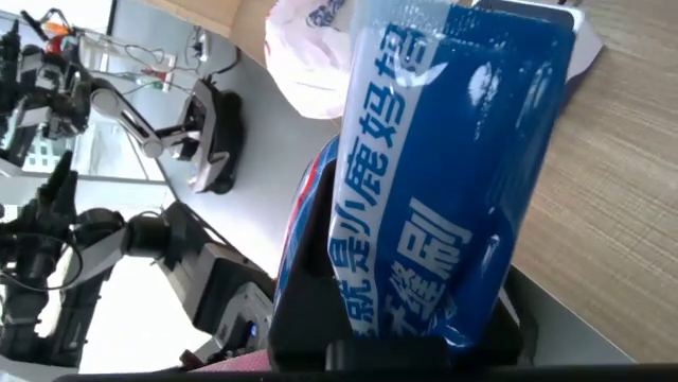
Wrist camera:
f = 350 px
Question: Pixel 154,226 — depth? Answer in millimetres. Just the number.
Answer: 705

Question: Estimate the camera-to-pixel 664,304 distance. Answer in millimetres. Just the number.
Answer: 255

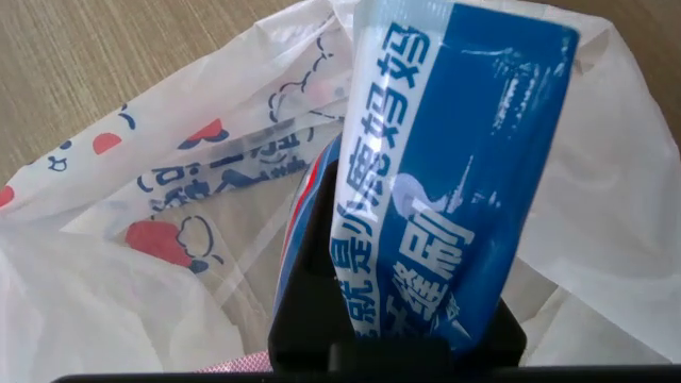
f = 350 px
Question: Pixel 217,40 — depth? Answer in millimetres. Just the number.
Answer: 216

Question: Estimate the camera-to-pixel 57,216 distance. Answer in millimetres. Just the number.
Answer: 152

